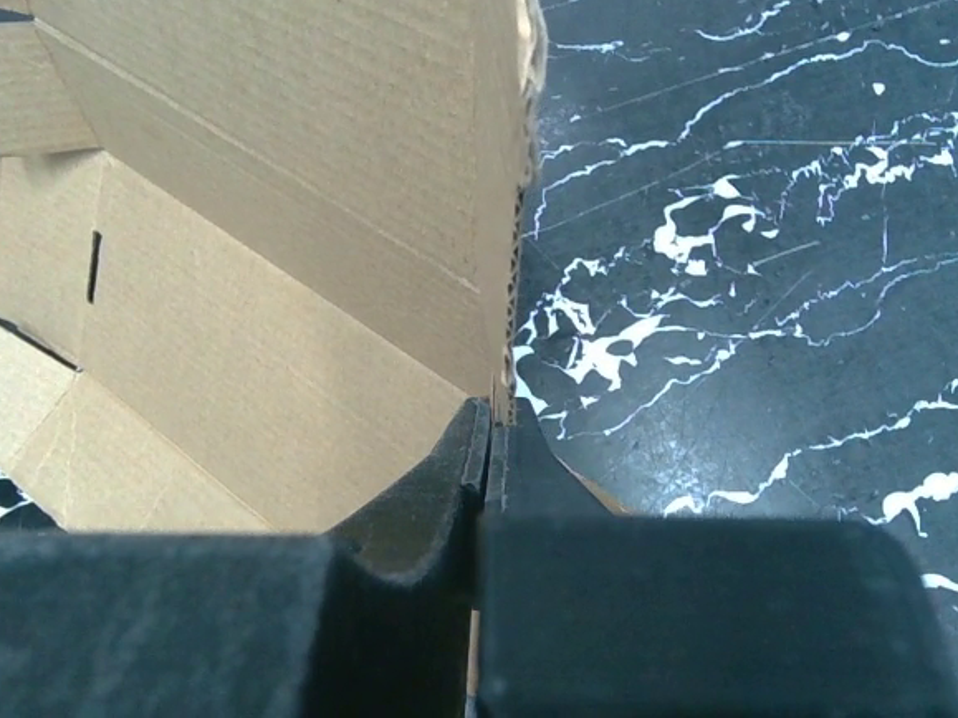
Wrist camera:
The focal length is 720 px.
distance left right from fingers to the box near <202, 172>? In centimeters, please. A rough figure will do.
Looks like 9 cm to the left.
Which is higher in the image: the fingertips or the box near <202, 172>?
In the image, the box near <202, 172> appears higher than the fingertips.
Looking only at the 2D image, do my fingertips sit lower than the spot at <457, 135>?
Yes.
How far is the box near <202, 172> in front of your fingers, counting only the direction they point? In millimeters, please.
That'd be 89 mm.
